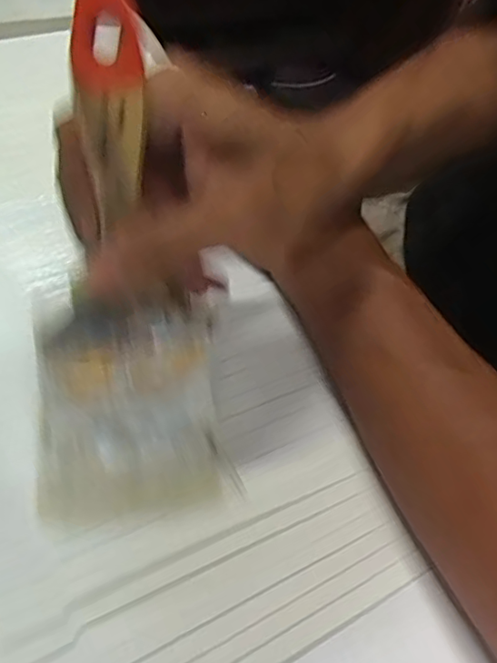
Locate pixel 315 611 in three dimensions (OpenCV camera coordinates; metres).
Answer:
(0.027, 0.114, 0.237)

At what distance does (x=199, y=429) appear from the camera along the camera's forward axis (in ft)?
0.869

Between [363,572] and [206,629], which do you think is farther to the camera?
[363,572]

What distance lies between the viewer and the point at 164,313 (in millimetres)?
241

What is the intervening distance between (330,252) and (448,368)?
0.084 metres

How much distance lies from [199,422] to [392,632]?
0.118m

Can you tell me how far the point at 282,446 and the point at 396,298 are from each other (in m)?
0.091

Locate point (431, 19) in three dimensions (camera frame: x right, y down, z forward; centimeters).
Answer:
(37.4, -63.9, 125.6)

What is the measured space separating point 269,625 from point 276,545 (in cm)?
3.3

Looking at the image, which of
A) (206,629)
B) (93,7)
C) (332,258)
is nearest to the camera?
(93,7)

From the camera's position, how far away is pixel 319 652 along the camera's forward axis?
0.226 m

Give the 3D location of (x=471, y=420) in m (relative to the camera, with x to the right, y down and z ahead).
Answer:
(0.094, 0.038, 0.252)

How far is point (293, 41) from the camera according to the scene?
1.202 meters

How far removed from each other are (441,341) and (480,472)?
6.3cm

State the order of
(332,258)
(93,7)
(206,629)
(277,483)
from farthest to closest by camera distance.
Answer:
1. (332,258)
2. (277,483)
3. (206,629)
4. (93,7)

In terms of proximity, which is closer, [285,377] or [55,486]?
[55,486]

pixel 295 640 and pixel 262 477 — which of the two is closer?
pixel 295 640

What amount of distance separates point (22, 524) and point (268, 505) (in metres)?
0.107

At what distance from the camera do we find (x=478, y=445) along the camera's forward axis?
0.809ft

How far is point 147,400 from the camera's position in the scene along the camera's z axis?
25.2 cm

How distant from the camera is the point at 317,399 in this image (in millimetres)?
306

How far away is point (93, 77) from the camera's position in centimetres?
19.5

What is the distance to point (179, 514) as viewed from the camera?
25.7cm
